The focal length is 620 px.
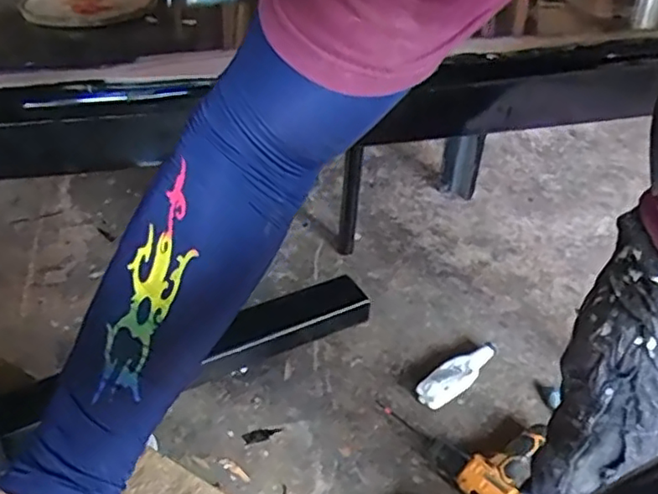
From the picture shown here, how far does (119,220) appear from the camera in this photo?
1.647m

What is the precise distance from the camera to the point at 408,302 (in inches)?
55.52

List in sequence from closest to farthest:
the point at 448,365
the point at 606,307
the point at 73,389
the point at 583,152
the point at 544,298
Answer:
the point at 73,389
the point at 606,307
the point at 448,365
the point at 544,298
the point at 583,152

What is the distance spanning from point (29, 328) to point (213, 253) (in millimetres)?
1160

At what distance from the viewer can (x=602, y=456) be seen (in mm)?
530

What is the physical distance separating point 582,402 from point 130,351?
403 millimetres

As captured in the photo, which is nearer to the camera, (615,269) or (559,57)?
(615,269)

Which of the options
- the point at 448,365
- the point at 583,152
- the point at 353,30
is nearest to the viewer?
the point at 353,30

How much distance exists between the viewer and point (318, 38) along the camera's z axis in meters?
0.289

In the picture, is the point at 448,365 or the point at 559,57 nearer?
the point at 559,57

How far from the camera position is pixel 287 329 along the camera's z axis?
0.586 m

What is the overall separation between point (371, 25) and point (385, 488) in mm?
926

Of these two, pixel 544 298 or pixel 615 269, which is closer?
pixel 615 269

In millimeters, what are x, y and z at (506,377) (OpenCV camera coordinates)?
(354, 260, 1267)

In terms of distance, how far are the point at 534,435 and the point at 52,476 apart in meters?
0.961

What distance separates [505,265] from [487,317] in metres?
0.207

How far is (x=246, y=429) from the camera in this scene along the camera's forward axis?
3.690ft

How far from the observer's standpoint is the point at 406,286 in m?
1.474

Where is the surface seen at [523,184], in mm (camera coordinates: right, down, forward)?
(575, -186, 1894)

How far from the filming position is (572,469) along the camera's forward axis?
549mm

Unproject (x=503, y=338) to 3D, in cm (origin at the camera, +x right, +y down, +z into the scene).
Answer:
(37.3, 19.7, 136.0)

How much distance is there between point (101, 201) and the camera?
168.4cm

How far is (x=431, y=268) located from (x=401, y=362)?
335 millimetres
